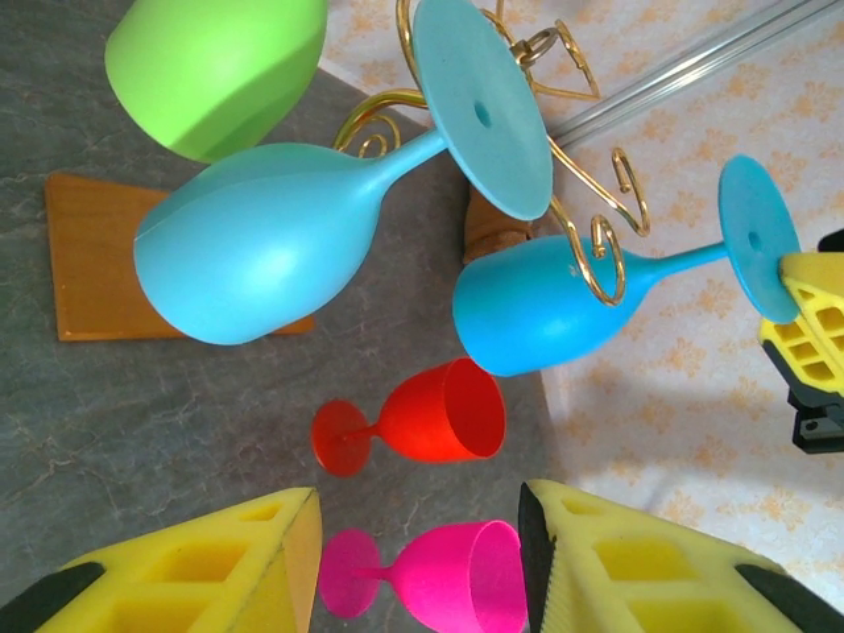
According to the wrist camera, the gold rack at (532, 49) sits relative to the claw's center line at 3.2 inches up.
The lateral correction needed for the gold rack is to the right.
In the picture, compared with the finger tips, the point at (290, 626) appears lower.
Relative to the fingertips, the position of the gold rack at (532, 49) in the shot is higher.
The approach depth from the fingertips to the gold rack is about 8.2 inches.
